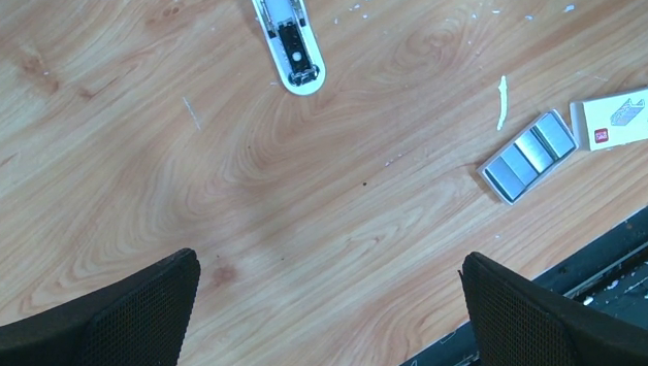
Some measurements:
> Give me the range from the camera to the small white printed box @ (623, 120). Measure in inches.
10.5 inches
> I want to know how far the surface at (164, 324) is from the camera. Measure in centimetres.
11.9 centimetres
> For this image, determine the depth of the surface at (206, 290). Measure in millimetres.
287 millimetres
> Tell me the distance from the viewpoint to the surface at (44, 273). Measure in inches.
11.2 inches
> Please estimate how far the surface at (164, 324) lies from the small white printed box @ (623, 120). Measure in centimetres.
28.0 centimetres
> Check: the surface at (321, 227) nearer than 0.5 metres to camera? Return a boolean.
True
